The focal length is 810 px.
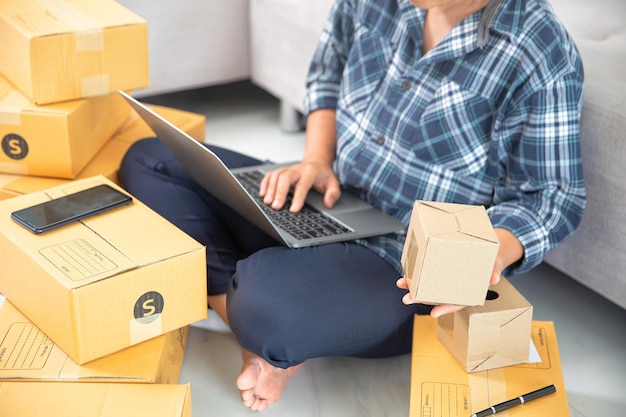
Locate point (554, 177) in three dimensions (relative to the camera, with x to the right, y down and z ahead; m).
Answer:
(0.33, -0.04, 1.11)

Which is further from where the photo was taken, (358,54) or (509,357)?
(358,54)

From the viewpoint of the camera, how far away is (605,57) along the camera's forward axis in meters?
1.37

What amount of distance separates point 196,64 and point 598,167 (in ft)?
3.68

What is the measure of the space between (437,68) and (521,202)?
226 millimetres

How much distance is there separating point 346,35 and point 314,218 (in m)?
0.34

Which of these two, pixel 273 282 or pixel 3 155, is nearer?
pixel 273 282

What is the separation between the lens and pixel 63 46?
1.32m

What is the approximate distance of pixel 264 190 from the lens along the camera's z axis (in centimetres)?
126

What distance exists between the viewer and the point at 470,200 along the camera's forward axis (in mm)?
1180

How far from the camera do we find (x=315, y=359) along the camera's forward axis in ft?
4.16

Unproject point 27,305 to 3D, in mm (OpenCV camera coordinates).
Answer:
(-385, 131, 1097)

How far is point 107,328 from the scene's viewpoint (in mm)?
1034

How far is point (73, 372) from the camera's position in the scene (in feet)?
3.37

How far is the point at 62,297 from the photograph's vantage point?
0.99m

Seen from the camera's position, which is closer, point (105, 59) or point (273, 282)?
point (273, 282)

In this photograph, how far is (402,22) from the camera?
1.21 metres

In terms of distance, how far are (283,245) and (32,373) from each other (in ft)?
1.25

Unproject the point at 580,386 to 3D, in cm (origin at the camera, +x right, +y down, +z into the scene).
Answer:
(41, 27, 124)

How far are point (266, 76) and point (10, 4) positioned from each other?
80cm

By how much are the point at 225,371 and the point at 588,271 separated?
23.6 inches
